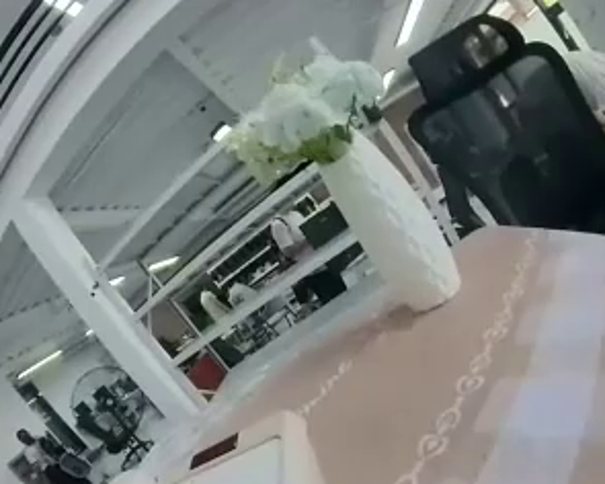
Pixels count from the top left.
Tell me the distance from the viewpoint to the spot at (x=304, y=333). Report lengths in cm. 210.8
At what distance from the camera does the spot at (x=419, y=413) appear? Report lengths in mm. 168
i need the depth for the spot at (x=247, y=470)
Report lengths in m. 0.107
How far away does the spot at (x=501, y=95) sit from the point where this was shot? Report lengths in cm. 80.1
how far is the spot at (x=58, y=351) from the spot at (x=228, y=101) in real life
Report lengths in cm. 464.5
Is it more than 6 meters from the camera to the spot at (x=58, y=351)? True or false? false
